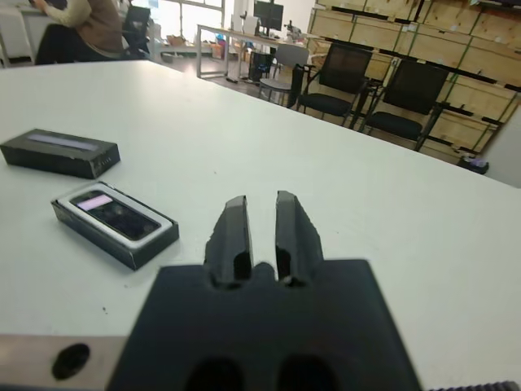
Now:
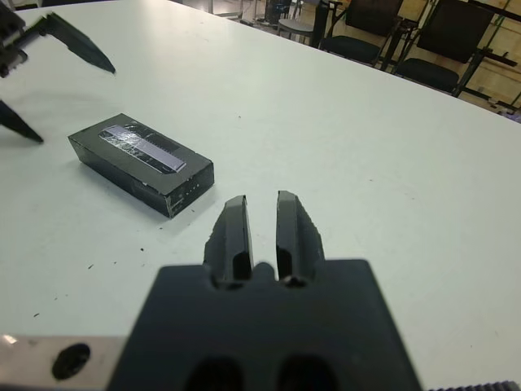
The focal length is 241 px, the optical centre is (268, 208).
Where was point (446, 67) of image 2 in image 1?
[410, 118]
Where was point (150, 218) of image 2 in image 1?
[116, 272]
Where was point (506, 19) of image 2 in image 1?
[460, 76]
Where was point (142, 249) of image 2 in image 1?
[105, 303]
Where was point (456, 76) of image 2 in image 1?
[419, 126]
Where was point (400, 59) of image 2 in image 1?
[368, 112]
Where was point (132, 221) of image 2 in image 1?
[99, 275]
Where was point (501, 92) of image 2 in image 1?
[462, 139]
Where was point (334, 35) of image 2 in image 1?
[309, 92]
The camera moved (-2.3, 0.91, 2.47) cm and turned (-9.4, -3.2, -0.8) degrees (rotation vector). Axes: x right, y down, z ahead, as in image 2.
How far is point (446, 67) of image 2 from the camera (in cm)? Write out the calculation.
In image 1: (410, 118)
Lens distortion: small
With the camera's turn undone = (410, 118) rotated by (9.4, 3.2, 0.8) degrees = (443, 67)
Shift in x = 443 − 446 = -3 px, too small to triangulate
Depth ≈ 203.9 cm
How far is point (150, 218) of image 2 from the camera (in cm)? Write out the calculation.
In image 1: (116, 272)
Lens distortion: small
With the camera's turn undone = (116, 272) rotated by (9.4, 3.2, 0.8) degrees = (138, 228)
Shift in x = 138 − 150 = -12 px
Pixels from centre = 138 − 268 = -130 px
Depth = (focal length × move right − pixels from centre × move ahead) / shift = (241 × (-2.3) − (-130) × 2.47) / (-12) = (-554.3 − (-321.1)) / (-12) = -233.2 / (-12) = 19.4 cm
